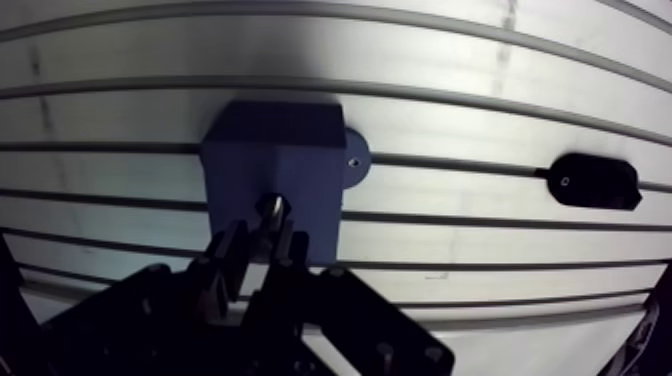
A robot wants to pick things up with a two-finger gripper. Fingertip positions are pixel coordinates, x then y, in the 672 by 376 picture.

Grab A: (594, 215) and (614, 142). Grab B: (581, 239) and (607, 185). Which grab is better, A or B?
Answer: A

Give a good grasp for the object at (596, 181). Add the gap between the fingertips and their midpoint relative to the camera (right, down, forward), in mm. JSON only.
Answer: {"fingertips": [[581, 211], [607, 152]], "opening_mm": 59, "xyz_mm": [223, -13, 270]}

